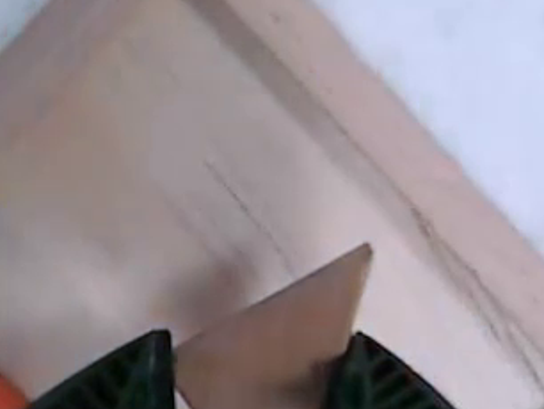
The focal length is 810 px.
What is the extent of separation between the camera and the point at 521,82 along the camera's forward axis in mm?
148

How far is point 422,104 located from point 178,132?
0.044 meters

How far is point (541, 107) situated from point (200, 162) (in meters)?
0.061

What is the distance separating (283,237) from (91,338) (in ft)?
0.137

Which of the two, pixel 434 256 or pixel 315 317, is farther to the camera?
pixel 434 256

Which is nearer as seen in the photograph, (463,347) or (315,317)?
(315,317)

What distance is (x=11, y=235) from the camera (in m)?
0.148

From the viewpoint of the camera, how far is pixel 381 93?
0.480 feet

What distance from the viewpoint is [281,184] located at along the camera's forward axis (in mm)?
147

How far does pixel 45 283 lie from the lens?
0.150 m

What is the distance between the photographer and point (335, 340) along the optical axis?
125mm

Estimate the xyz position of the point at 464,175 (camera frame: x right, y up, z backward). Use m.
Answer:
(0.035, 0.005, -0.150)

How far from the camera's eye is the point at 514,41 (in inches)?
5.76

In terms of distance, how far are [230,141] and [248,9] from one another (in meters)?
0.023

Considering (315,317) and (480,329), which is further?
(480,329)

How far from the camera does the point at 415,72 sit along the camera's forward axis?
0.147m

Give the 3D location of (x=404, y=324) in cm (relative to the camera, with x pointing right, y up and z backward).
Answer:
(2.4, -2.2, -15.1)

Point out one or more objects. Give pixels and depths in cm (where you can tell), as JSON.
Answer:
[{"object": "tray floor", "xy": [153, 166], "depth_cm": 14.6}, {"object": "tan wooden triangle", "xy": [269, 390]}]
